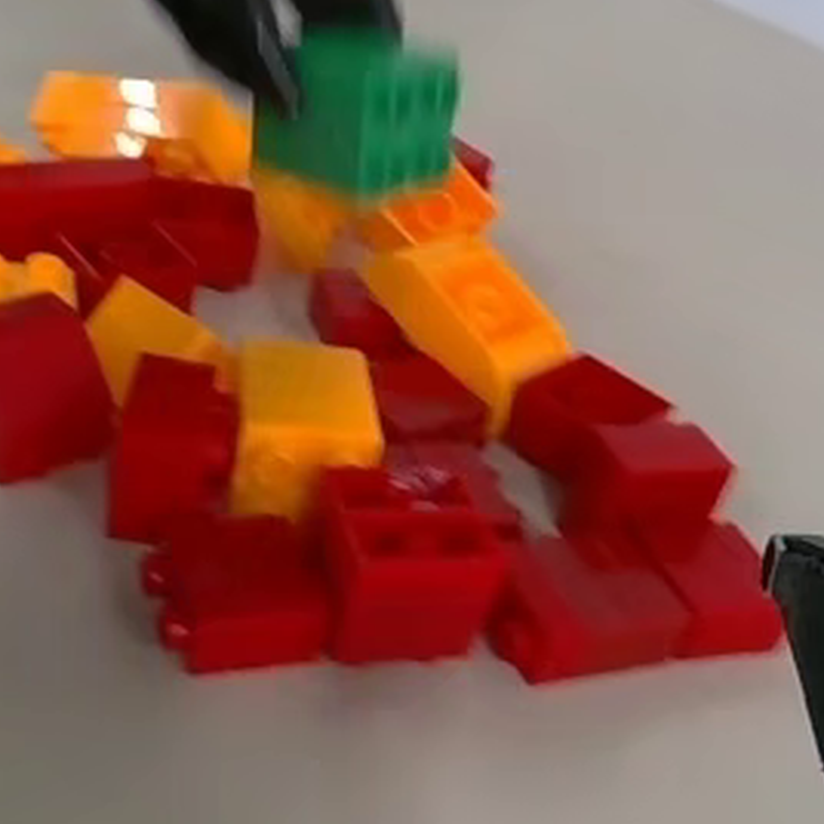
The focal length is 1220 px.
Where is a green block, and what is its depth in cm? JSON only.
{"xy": [370, 130], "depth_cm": 28.5}
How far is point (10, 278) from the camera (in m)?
0.304
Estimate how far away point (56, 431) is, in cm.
27.6
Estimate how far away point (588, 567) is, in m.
0.265
